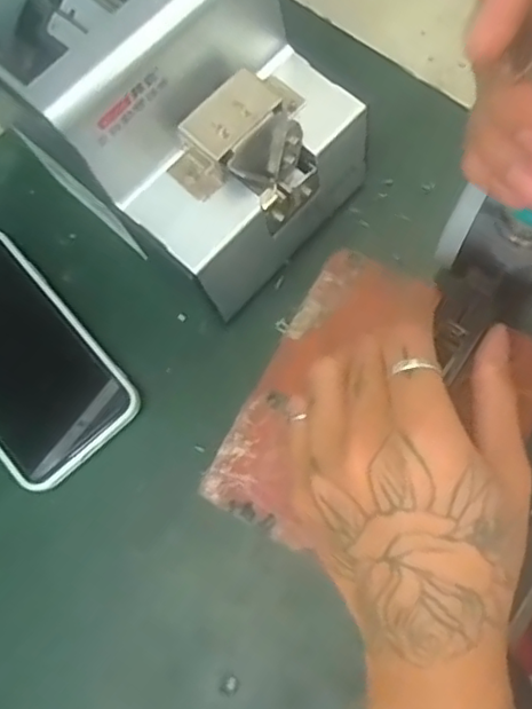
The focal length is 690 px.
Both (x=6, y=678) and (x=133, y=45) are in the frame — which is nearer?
(x=133, y=45)

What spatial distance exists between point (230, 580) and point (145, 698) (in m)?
0.066

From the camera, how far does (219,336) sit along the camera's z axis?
1.310 ft

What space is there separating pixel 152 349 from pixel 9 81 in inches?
6.34

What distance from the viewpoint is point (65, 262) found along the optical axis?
1.394 feet

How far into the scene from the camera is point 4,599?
14.77 inches

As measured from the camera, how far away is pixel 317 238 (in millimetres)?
408

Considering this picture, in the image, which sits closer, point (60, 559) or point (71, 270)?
point (60, 559)

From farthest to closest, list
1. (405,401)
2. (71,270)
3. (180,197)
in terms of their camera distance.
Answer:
(71,270) > (180,197) > (405,401)

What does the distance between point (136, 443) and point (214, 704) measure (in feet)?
0.441

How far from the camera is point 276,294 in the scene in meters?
0.404

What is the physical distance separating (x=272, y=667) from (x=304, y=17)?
0.387m

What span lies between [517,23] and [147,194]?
204mm

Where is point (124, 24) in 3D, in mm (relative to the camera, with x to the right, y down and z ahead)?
(-58, -139, 292)

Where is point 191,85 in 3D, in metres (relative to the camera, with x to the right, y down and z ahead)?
(-0.036, -0.135, 0.344)

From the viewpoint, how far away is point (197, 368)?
39.6 centimetres

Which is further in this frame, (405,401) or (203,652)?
(203,652)

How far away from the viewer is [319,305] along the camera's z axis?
13.90 inches

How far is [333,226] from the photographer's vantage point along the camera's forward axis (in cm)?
40.7

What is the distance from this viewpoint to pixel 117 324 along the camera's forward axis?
410mm

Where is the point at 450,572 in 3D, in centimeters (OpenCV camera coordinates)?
(6.9, 8.0, 25.3)

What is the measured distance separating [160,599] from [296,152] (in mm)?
235

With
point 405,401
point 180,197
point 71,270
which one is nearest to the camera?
point 405,401
